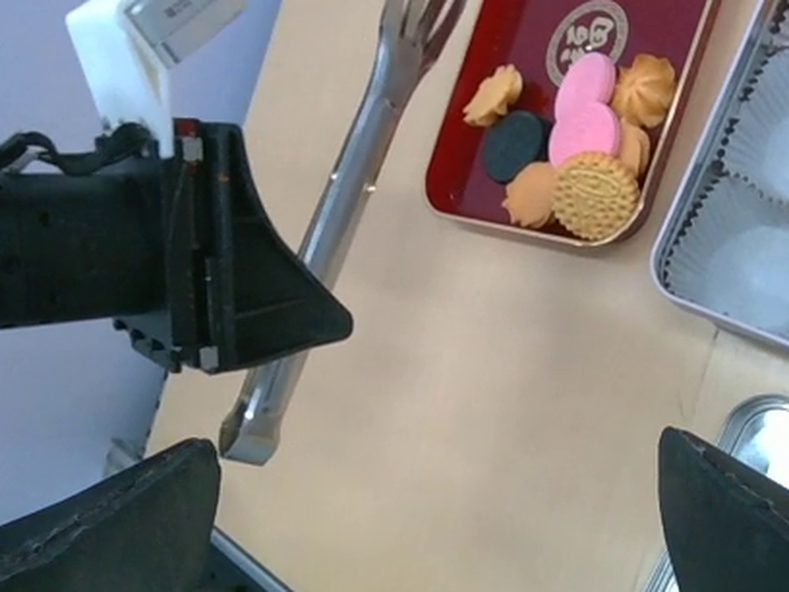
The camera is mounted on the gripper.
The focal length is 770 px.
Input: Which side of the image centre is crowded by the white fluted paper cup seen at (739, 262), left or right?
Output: right
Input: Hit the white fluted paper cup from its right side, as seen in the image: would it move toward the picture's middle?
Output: yes
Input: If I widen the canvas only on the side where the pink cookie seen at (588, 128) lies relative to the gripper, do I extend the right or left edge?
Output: right
